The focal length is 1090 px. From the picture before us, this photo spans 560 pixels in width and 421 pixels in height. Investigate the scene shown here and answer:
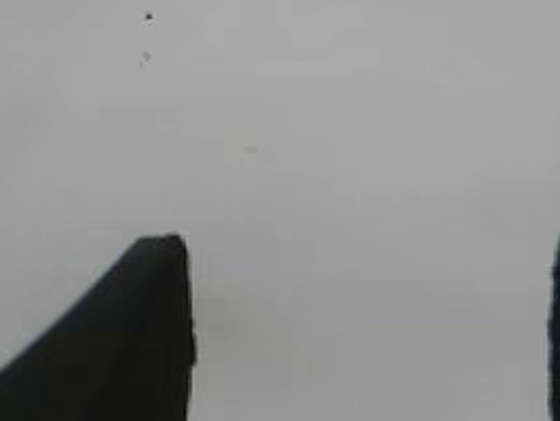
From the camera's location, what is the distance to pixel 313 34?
41.3cm

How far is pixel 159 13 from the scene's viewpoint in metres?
0.42

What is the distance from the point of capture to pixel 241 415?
1.143ft

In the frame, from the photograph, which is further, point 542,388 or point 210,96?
point 210,96

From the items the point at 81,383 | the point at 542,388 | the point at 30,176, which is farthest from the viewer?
the point at 30,176

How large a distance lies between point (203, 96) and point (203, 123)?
1.2 centimetres

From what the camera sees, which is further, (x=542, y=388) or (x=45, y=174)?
(x=45, y=174)

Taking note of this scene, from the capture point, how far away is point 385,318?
0.36 metres

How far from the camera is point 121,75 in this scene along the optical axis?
1.344 feet

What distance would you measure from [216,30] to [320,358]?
13.6 cm

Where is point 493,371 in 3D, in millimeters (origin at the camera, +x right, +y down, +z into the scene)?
(67, 50, 348)

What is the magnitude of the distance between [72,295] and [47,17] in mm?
117

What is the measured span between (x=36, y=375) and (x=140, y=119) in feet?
1.02

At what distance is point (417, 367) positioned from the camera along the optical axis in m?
0.35

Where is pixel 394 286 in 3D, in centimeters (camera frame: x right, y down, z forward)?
(3.8, 2.5, 36.3)

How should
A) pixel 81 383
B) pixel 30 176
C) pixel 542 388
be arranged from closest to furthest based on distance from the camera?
pixel 81 383
pixel 542 388
pixel 30 176

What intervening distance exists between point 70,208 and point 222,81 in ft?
0.23

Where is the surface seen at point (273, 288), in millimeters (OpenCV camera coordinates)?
(-2, 25, 366)

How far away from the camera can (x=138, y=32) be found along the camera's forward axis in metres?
0.42

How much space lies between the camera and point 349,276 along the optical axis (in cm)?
36.6

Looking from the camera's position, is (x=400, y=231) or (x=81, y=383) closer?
(x=81, y=383)

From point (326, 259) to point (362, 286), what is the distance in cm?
1.6

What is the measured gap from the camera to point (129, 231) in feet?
1.25
